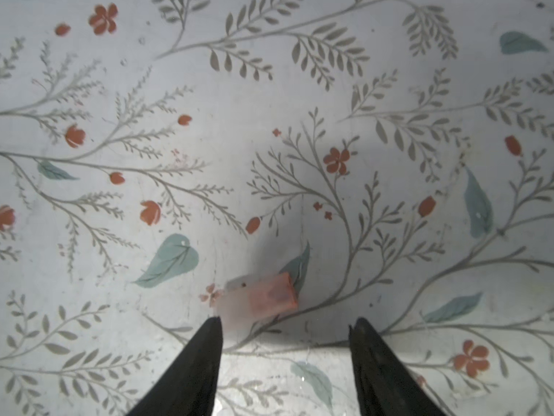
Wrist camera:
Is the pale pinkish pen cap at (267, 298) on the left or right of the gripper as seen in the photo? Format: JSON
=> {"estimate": "left"}
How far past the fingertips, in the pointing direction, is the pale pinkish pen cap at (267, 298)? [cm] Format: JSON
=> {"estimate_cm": 2.1}
